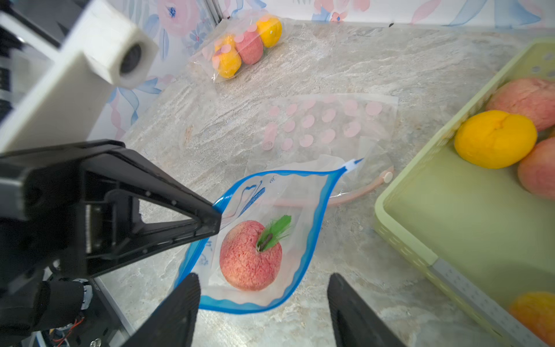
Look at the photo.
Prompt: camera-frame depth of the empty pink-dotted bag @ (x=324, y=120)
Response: Roughly 35.9 cm

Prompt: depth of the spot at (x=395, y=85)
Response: Roughly 36.4 cm

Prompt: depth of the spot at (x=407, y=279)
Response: Roughly 23.9 cm

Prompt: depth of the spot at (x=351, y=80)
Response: Roughly 39.6 cm

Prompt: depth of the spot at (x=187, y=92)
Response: Roughly 53.2 cm

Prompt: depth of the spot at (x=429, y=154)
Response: Roughly 24.2 cm

